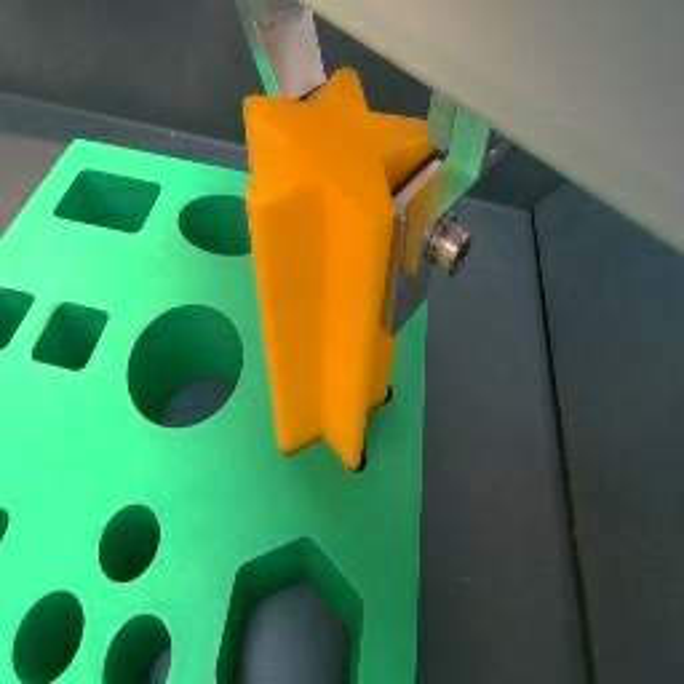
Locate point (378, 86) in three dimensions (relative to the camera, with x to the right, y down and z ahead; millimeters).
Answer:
(33, -144, 313)

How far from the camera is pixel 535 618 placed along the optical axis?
194 mm

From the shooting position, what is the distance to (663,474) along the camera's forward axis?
189 millimetres

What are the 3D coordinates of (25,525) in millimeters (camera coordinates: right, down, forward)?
(-113, 50, 151)

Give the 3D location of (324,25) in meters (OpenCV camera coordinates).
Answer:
(-0.007, -0.170, 0.297)

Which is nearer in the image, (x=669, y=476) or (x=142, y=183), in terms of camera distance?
(x=669, y=476)

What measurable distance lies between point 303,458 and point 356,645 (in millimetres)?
55

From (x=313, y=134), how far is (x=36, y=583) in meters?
0.146

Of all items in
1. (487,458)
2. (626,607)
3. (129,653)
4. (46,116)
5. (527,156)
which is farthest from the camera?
(46,116)

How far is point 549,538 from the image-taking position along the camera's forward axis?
0.696ft

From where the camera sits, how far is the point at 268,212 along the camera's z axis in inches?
3.88

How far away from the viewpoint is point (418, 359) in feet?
0.648

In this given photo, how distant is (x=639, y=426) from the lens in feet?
0.674

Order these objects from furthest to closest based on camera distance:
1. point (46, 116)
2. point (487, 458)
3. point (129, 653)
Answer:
point (46, 116) > point (487, 458) > point (129, 653)

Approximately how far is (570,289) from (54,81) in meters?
0.435

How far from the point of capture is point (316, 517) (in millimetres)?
159

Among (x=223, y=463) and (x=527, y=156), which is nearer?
(x=223, y=463)

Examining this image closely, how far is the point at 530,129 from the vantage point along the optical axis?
2.50 inches

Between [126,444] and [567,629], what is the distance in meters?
0.206

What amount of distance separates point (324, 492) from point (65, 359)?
14.4 centimetres

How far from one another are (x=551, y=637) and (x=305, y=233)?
0.184m

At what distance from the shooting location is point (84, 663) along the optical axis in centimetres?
13.2

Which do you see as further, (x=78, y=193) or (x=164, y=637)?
(x=78, y=193)
